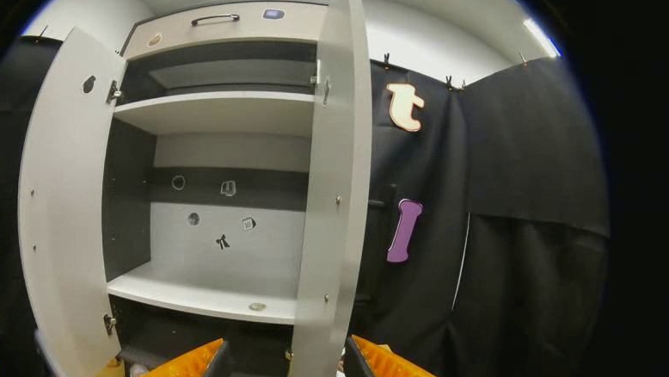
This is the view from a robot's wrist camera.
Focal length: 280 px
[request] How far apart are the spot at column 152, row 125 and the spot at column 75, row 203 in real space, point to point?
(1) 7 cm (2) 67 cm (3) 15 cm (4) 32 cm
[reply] (4) 32 cm
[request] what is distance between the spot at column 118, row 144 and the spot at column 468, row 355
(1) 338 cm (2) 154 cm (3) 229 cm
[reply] (2) 154 cm
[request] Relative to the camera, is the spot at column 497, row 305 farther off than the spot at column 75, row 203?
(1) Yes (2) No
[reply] (1) Yes
